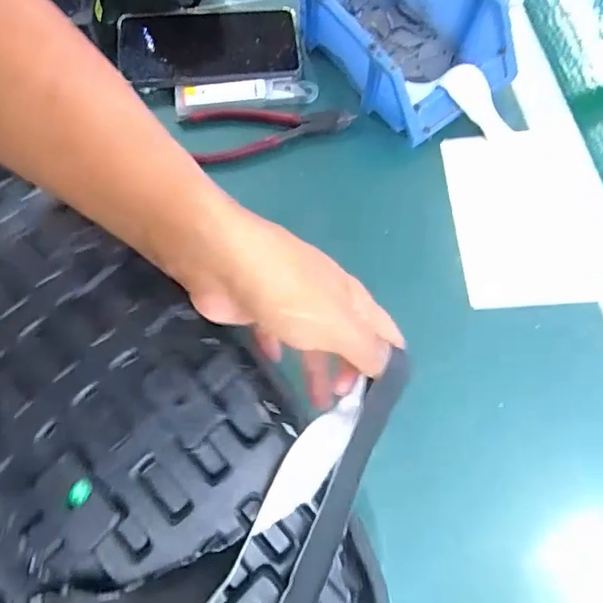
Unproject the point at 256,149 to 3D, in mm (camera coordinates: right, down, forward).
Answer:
(-40, -135, 454)

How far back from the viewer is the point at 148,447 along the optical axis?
0.318 meters

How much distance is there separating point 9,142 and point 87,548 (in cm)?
22.3

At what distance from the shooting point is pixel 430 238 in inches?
16.97

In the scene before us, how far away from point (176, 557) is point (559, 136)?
0.503 meters

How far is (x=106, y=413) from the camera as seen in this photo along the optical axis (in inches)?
12.69

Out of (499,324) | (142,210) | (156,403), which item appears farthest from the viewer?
(499,324)

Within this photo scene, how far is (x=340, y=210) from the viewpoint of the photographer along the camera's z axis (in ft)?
1.445

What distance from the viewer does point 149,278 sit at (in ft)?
1.083

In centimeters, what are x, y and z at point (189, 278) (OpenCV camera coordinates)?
(-5.2, -1.1, 24.2)

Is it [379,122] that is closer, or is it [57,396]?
[57,396]

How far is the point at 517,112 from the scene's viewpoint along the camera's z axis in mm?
466

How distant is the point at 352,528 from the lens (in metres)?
0.304

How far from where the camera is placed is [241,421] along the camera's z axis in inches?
12.75

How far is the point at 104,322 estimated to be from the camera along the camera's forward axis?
32.9 centimetres

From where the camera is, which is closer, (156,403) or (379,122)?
(156,403)

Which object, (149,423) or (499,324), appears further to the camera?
(499,324)

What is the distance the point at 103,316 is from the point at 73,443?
0.248ft

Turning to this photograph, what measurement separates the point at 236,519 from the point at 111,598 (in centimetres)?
7.4

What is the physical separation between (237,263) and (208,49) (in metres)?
0.335

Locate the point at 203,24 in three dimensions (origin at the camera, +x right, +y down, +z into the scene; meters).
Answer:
(-0.093, -0.264, 0.472)

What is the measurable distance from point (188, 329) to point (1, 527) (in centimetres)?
14.9

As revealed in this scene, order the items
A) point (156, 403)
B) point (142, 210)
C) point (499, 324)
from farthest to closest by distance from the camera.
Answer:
point (499, 324)
point (156, 403)
point (142, 210)
